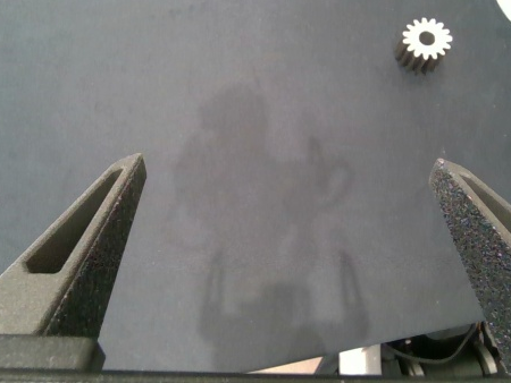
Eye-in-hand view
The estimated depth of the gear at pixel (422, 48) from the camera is 325 mm.
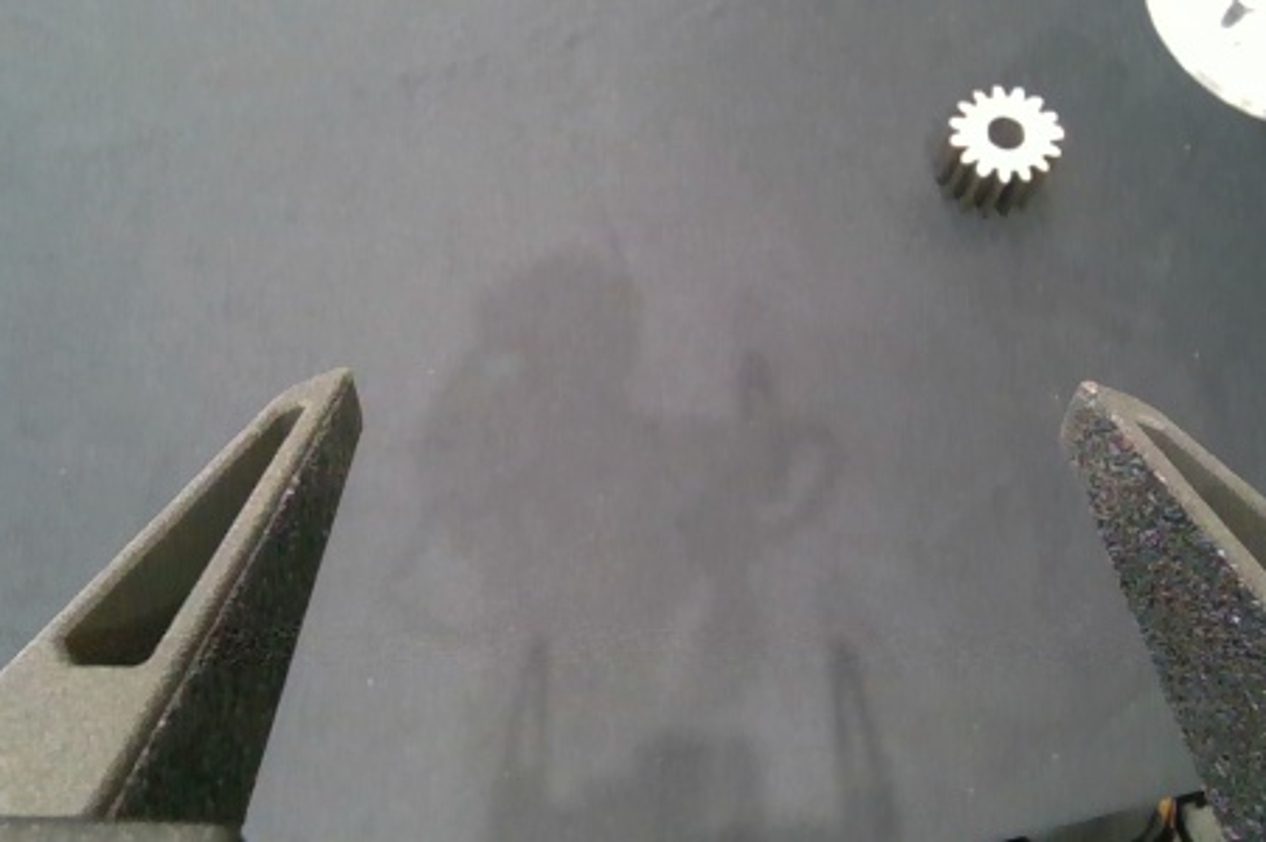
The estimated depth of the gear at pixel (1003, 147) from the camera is 358 mm.
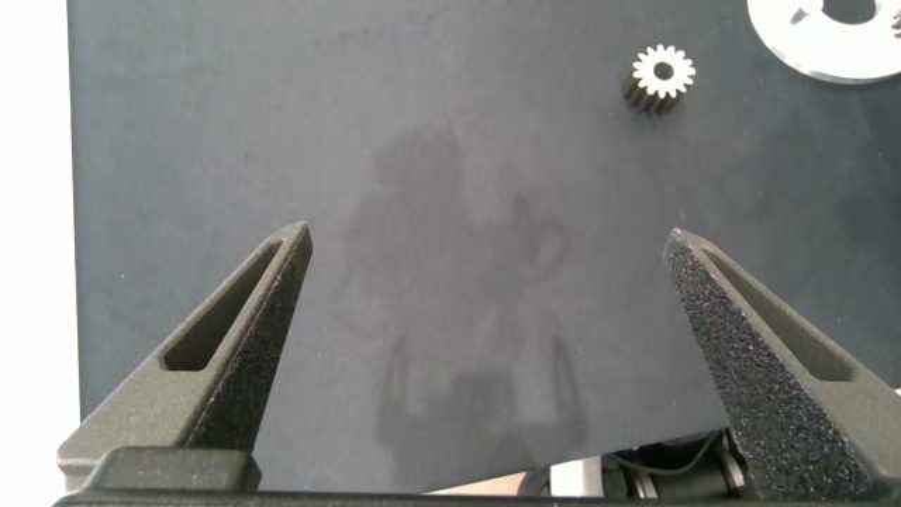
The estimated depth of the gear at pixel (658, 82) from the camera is 320 mm.
